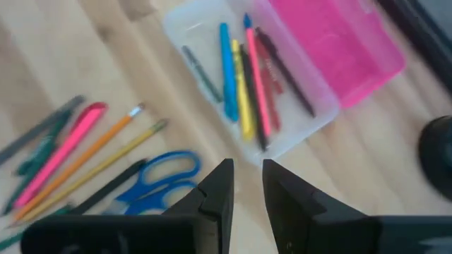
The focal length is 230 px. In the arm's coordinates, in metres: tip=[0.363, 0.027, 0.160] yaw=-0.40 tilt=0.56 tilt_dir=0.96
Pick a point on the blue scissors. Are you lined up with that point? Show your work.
Blue scissors: pixel (131, 202)
Where the gripper would land: (216, 169)
Offset right in the picture ≈ -0.096 m
Offset up in the picture ≈ -0.036 m
Picture right, in the arm's axes = (cos(yaw), sin(yaw)) = (cos(-0.40), sin(-0.40)) = (0.921, -0.389)
Picture up, in the arm's axes = (-sin(yaw), cos(yaw)) = (0.389, 0.921)
Move = offset right * picture right + offset up * picture up = -0.096 * (0.921, -0.389) + (-0.036) * (0.389, 0.921) = (-0.102, 0.004) m
New position = tip + move = (0.363, 0.027) + (-0.102, 0.004) = (0.261, 0.031) m
Distance to move = sqrt((-0.102)^2 + 0.004^2) = 0.102 m
Lined up (within 0.02 m)? 0.102 >= 0.02, so no
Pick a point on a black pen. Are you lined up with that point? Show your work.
Black pen: pixel (263, 37)
Where the gripper would land: (216, 169)
Offset right in the picture ≈ 0.061 m
Offset up in the picture ≈ 0.178 m
Picture right, in the arm's axes = (cos(yaw), sin(yaw)) = (cos(-0.40), sin(-0.40)) = (0.921, -0.389)
Picture up, in the arm's axes = (-sin(yaw), cos(yaw)) = (0.389, 0.921)
Move = offset right * picture right + offset up * picture up = 0.061 * (0.921, -0.389) + 0.178 * (0.389, 0.921) = (0.125, 0.140) m
New position = tip + move = (0.363, 0.027) + (0.125, 0.140) = (0.488, 0.167) m
Distance to move = sqrt(0.125^2 + 0.140^2) = 0.188 m
Lined up (within 0.02 m)? 0.188 >= 0.02, so no
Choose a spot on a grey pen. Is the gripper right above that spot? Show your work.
Grey pen: pixel (186, 49)
Where the gripper would land: (216, 169)
Offset right in the picture ≈ -0.041 m
Offset up in the picture ≈ 0.154 m
Picture right, in the arm's axes = (cos(yaw), sin(yaw)) = (cos(-0.40), sin(-0.40)) = (0.921, -0.389)
Picture up, in the arm's axes = (-sin(yaw), cos(yaw)) = (0.389, 0.921)
Move = offset right * picture right + offset up * picture up = -0.041 * (0.921, -0.389) + 0.154 * (0.389, 0.921) = (0.022, 0.158) m
New position = tip + move = (0.363, 0.027) + (0.022, 0.158) = (0.385, 0.185) m
Distance to move = sqrt(0.022^2 + 0.158^2) = 0.160 m
Lined up (within 0.02 m)? 0.160 >= 0.02, so no
